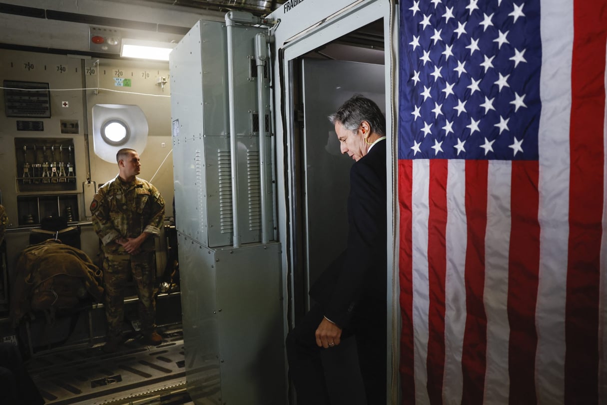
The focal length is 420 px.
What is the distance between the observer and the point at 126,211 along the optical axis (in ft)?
14.9

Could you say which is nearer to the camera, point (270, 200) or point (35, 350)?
point (270, 200)

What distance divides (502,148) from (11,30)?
4.92 metres

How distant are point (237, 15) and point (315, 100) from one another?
73 cm

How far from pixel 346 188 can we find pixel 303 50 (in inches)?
38.5

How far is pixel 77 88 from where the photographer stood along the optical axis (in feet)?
15.5

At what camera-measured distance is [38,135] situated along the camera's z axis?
15.0 ft

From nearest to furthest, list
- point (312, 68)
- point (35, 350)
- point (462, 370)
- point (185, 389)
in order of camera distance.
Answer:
point (462, 370)
point (312, 68)
point (185, 389)
point (35, 350)

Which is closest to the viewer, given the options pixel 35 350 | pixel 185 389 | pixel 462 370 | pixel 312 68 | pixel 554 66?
pixel 554 66

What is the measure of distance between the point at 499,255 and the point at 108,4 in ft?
15.3

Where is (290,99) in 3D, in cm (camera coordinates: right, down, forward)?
(-8, -67, 275)

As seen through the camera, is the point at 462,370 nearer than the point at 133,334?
Yes

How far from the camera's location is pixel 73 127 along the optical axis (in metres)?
4.74

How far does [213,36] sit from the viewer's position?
2.74 m

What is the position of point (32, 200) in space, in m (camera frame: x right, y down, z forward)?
(-2.97, -0.02, 4.61)

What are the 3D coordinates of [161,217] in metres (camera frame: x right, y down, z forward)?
(-1.58, 0.16, 4.66)

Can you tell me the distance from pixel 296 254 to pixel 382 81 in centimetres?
141

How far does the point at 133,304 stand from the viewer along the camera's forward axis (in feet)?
15.7

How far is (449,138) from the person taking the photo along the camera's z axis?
1565 millimetres

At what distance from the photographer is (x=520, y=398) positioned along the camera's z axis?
1.38 metres

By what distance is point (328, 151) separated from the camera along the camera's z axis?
114 inches

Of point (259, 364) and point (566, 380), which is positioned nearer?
point (566, 380)

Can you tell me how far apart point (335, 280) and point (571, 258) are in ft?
4.10
